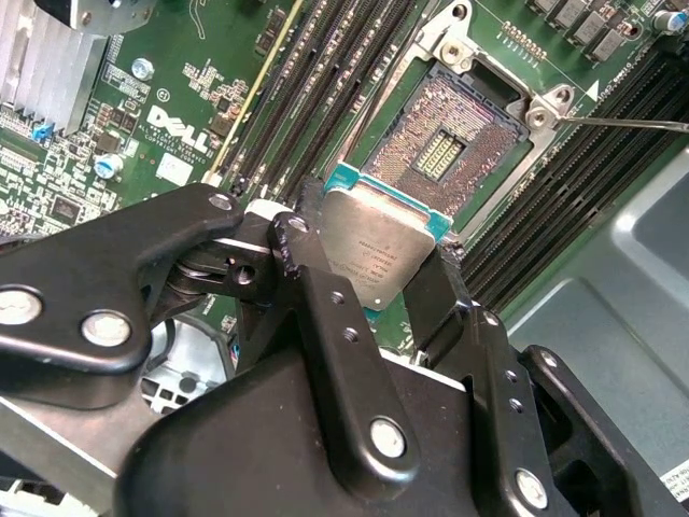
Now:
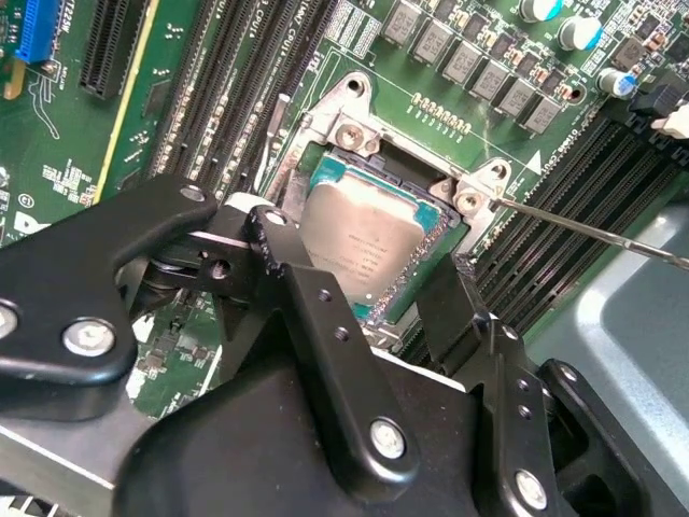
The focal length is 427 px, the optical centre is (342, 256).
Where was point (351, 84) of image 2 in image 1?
[455, 10]
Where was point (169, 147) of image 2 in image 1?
[296, 53]
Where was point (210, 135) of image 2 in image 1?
[332, 45]
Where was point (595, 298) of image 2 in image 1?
[628, 218]
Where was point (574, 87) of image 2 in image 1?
[633, 25]
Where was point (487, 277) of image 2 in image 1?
[543, 190]
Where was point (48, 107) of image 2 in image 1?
[202, 9]
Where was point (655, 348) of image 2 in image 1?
[682, 247]
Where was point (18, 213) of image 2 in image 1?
[154, 107]
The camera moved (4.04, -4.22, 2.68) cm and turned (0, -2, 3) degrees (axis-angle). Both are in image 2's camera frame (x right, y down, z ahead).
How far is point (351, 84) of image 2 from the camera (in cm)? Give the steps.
Match in image 1: (455, 10)
Lens distortion: small
Without the rotation = (455, 10) rotated by (0, 2, -3) degrees = (458, 2)
Parallax in x = 458 - 351 = 107 px
Pixels from centre = 458 - 342 = 116 px
Depth = (focal length · move right - pixels from centre · move ahead) / parallax = (427 · 4.04 - 116 · 2.68) / 107 = (1725.08 - 310.88) / 107 = 1414.2 / 107 = 13.2 cm
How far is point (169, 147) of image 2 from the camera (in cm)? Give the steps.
Match in image 1: (296, 53)
Lens distortion: small
Without the rotation = (296, 53) rotated by (0, 2, -3) degrees = (301, 56)
Parallax in x = 301 - 169 = 132 px
Pixels from centre = 301 - 342 = -41 px
Depth = (focal length · move right - pixels from centre · move ahead) / parallax = (427 · 4.04 - (-41) · 2.68) / 132 = (1725.08 - (-109.88)) / 132 = 1834.96 / 132 = 13.9 cm
